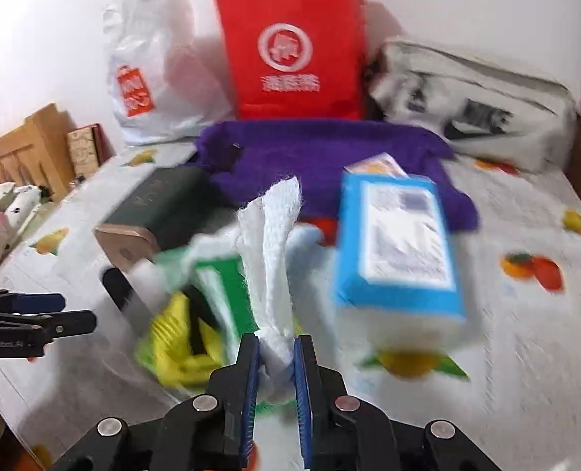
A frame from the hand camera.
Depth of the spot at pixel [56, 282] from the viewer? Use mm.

300 millimeters from the camera.

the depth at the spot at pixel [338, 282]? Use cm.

I'd estimate 19.9 centimeters.

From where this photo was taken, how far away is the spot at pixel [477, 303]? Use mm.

Estimated at 233 millimeters.

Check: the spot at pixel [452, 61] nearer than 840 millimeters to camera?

yes

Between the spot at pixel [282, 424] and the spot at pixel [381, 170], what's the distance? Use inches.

Roughly 12.6 inches in a straight line.

